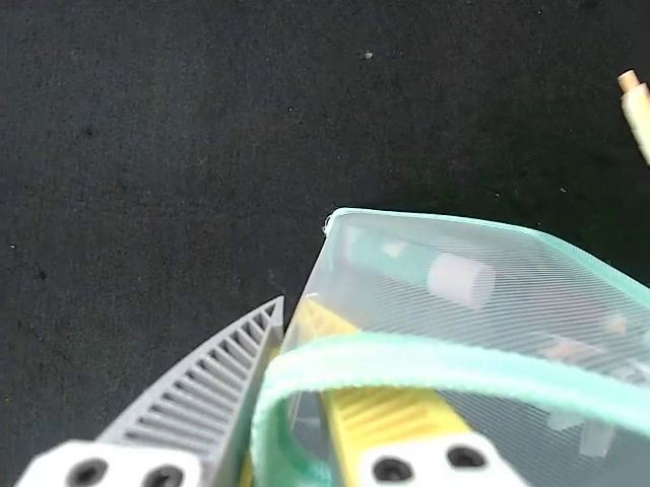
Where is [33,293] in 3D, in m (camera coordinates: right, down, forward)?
(-0.139, 0.028, 0.229)

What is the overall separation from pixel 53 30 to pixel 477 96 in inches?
8.24

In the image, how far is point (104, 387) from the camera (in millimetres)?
227

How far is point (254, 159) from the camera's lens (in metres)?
0.22

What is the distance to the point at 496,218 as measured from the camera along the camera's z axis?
0.717ft

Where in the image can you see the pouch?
(486,294)

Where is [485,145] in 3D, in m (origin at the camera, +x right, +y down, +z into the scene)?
(0.081, -0.043, 0.218)

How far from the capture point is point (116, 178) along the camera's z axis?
0.23 m

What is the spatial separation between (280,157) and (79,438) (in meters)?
0.17

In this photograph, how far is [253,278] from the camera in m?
0.23

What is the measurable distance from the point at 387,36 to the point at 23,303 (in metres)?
0.22

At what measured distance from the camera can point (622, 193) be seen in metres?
0.22

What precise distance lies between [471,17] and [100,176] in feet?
0.63

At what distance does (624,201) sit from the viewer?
216mm

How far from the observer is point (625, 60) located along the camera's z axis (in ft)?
0.71
